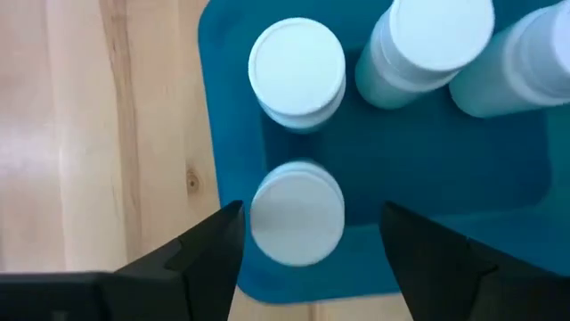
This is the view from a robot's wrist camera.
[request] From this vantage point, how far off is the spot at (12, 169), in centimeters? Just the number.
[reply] 19.8
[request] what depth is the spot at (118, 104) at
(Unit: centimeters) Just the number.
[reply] 19.8
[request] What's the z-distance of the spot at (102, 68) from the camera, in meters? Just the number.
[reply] 0.197
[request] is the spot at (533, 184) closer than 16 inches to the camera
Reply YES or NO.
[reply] YES
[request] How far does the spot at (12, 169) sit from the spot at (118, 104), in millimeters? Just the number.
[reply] 86
